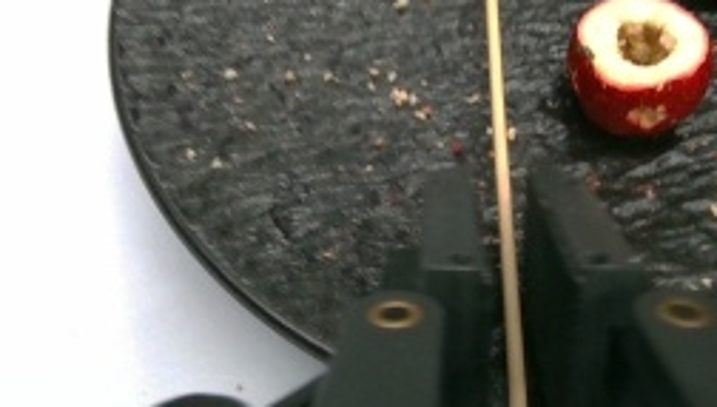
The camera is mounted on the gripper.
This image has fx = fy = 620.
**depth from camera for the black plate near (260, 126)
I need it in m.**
0.129

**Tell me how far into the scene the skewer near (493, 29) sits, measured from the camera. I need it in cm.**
14.2

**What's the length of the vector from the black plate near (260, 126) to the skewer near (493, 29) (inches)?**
2.3

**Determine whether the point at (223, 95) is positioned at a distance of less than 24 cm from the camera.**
Yep.

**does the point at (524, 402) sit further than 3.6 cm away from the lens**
Yep.

